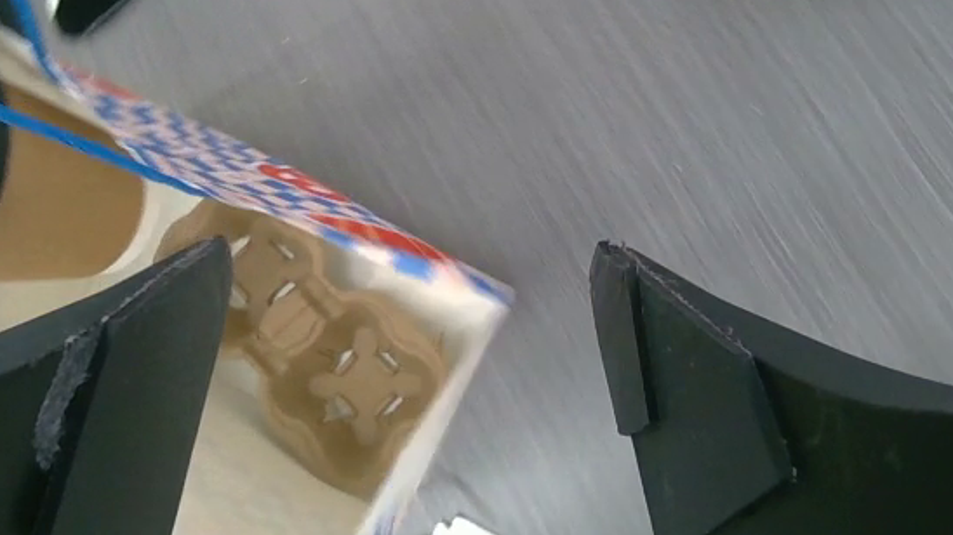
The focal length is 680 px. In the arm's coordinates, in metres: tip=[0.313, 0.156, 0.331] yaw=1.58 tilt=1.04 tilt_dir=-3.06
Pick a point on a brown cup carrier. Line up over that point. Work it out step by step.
Brown cup carrier: at (353, 372)
Where the gripper would land: (471, 283)
Offset right in the picture ≈ -0.076 m
Offset up in the picture ≈ -0.058 m
Picture right, in the arm's axes = (cos(yaw), sin(yaw)) = (cos(1.58), sin(1.58)) = (-0.009, 1.000)
Picture up, in the arm's axes = (-sin(yaw), cos(yaw)) = (-1.000, -0.009)
Move = offset right · picture right + offset up · picture up = -0.076 · (-0.009, 1.000) + (-0.058) · (-1.000, -0.009) = (0.059, -0.075) m
Target = tip + move = (0.313, 0.156) + (0.059, -0.075) = (0.372, 0.081) m
Distance to move = √(0.059² + (-0.075)²) = 0.095 m
Lined up already (within 0.02 m)? 0.095 ≥ 0.02, so no
